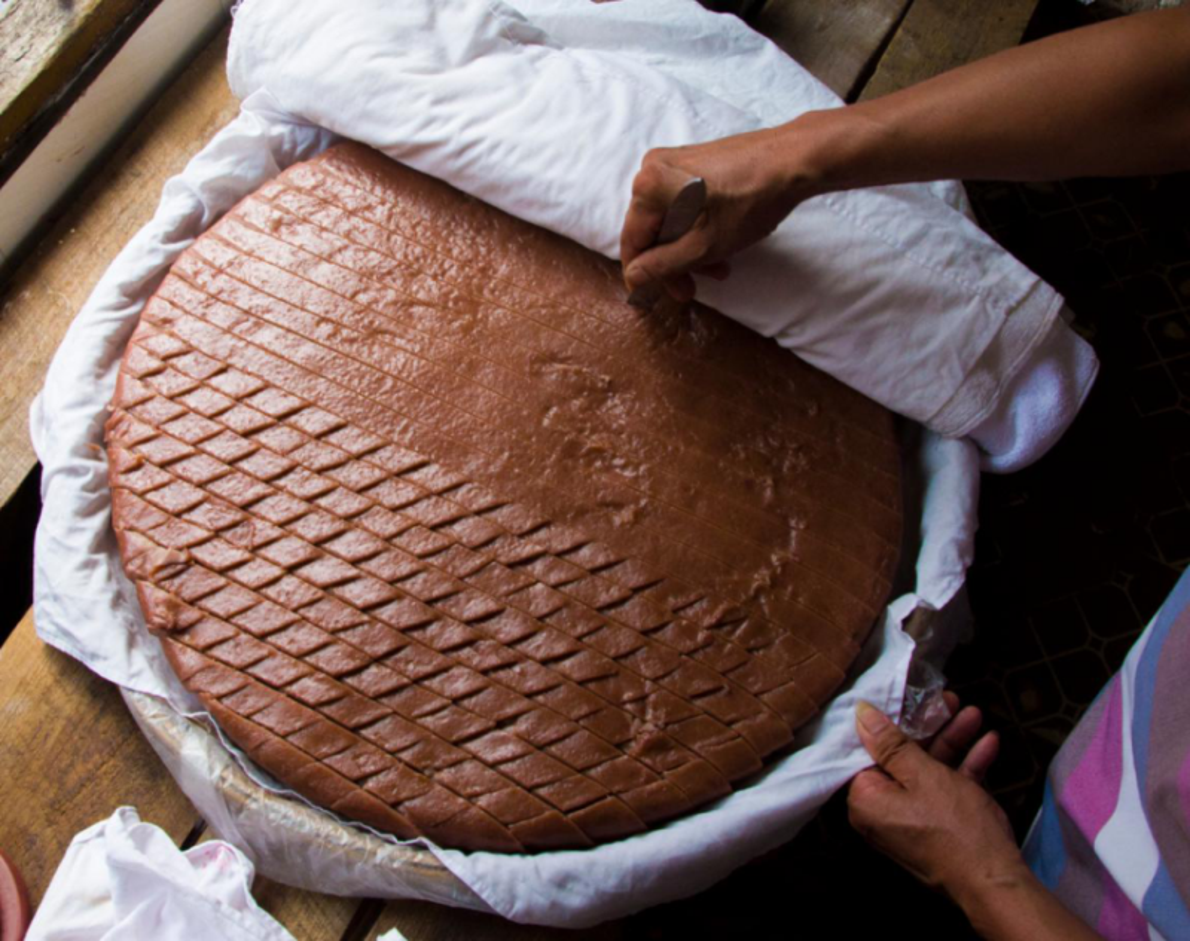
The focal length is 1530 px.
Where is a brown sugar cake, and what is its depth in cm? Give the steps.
Location: (482, 513)
Opposite edges: (125, 364), (845, 668)
Size in pixels = √((845 − 125)² + (668 − 364)²) = 782 px
True size ≈ 52.0 cm
Depth = focal length × true size / size in pixels = 1530 × 52.0 / 782 = 101.7 cm
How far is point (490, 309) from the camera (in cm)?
107.9
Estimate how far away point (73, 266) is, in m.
1.18
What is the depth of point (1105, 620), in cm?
135.7
